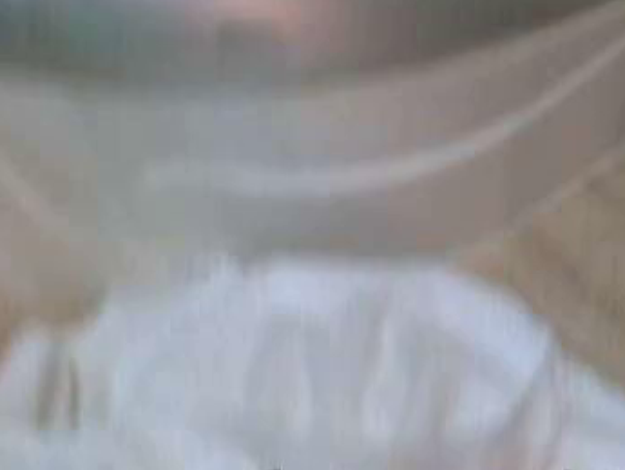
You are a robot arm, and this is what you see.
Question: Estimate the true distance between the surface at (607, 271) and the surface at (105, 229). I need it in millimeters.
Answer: 466 mm

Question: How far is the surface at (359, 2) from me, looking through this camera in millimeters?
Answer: 458 mm

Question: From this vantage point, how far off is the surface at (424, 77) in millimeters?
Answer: 504 mm

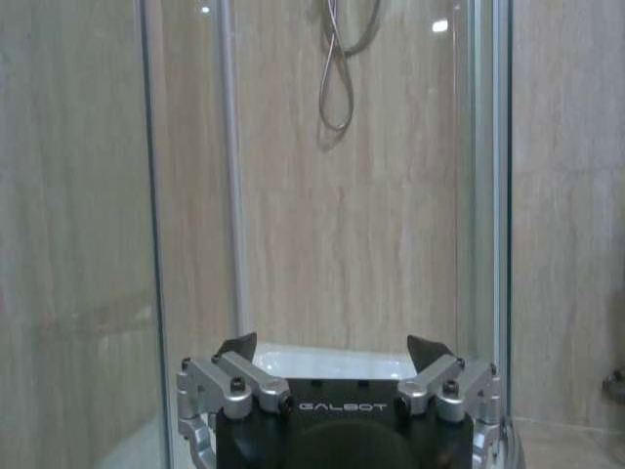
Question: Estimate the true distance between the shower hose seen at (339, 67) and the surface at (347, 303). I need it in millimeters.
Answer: 651 mm

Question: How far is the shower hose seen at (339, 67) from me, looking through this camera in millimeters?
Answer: 1160 mm

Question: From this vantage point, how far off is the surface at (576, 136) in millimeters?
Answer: 963 mm

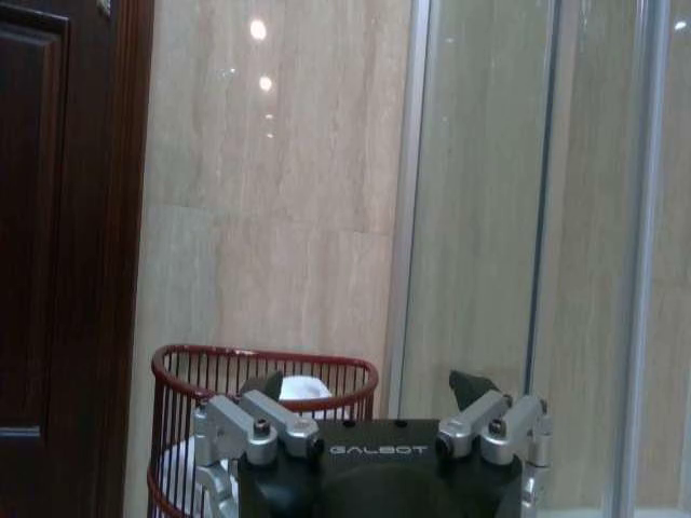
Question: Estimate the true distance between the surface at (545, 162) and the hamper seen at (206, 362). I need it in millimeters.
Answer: 621 mm

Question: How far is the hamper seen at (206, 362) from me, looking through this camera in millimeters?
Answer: 679 mm

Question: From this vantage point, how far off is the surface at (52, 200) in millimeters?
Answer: 717 mm

